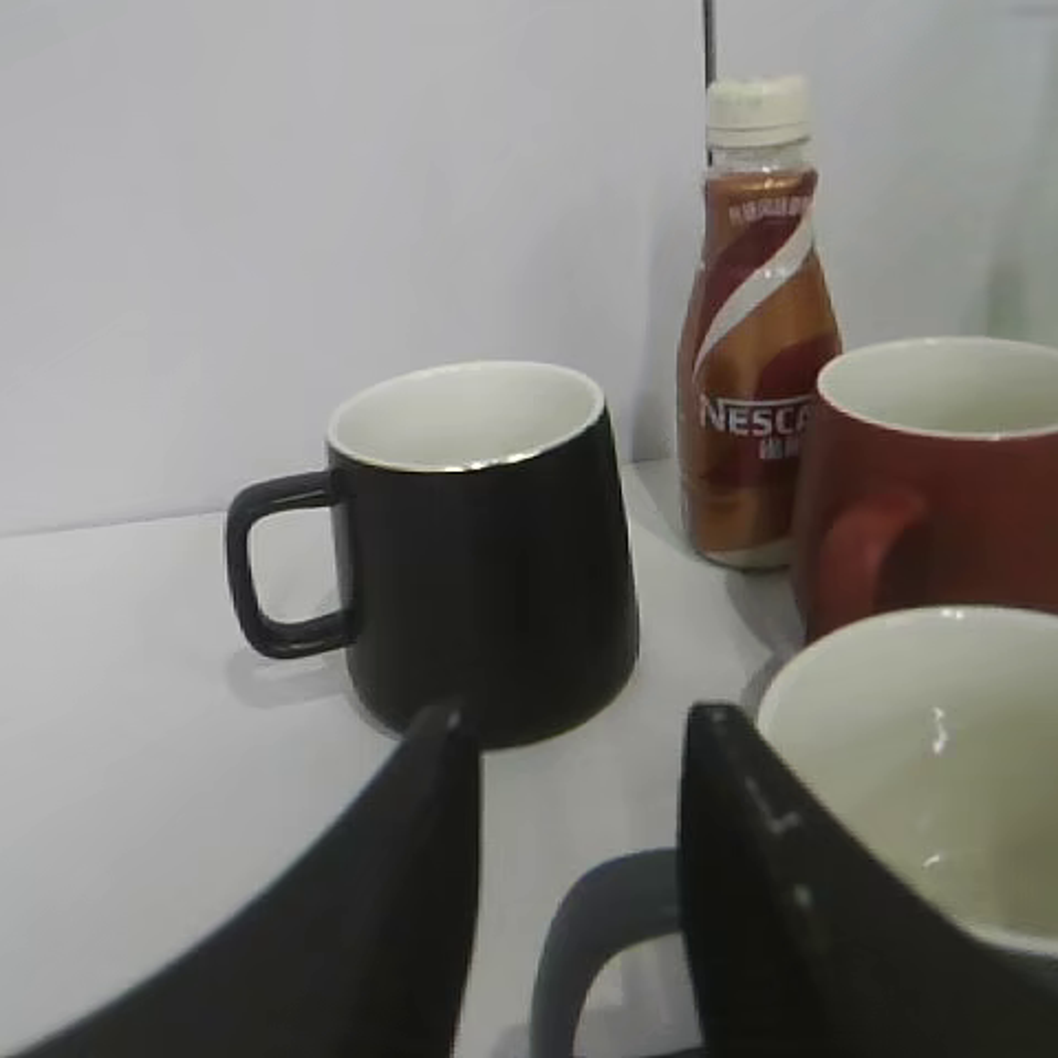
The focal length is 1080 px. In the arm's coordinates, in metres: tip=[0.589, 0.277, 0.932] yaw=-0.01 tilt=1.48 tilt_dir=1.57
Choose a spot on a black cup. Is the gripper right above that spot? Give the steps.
Black cup: pixel (470, 486)
Where the gripper would land: below the image
Offset right in the image ≈ -0.027 m
Offset up in the image ≈ 0.153 m
Image right, in the arm's axes = (cos(yaw), sin(yaw)) = (cos(-0.01), sin(-0.01)) = (1.000, -0.010)
Image up, in the arm's axes = (-sin(yaw), cos(yaw)) = (0.010, 1.000)
Move = offset right × image right + offset up × image up = -0.027 × (1.000, -0.010) + 0.153 × (0.010, 1.000) = (-0.025, 0.153) m
Goal = tip + move = (0.589, 0.277) + (-0.025, 0.153) = (0.564, 0.430) m
Length of the move = √((-0.025)² + 0.153²) = 0.155 m
Lined up (within 0.02 m)? 0.155 ≥ 0.02, so no
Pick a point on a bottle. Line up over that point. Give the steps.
Bottle: pixel (759, 329)
Where the gripper would land: below the image
Offset right in the image ≈ 0.061 m
Offset up in the image ≈ 0.245 m
Image right, in the arm's axes = (cos(yaw), sin(yaw)) = (cos(-0.01), sin(-0.01)) = (1.000, -0.010)
Image up, in the arm's axes = (-sin(yaw), cos(yaw)) = (0.010, 1.000)
Move = offset right × image right + offset up × image up = 0.061 × (1.000, -0.010) + 0.245 × (0.010, 1.000) = (0.063, 0.244) m
Goal = tip + move = (0.589, 0.277) + (0.063, 0.244) = (0.652, 0.521) m
Length of the move = √(0.063² + 0.244²) = 0.252 m
Lined up before the move (within 0.02 m)? 0.252 ≥ 0.02, so no
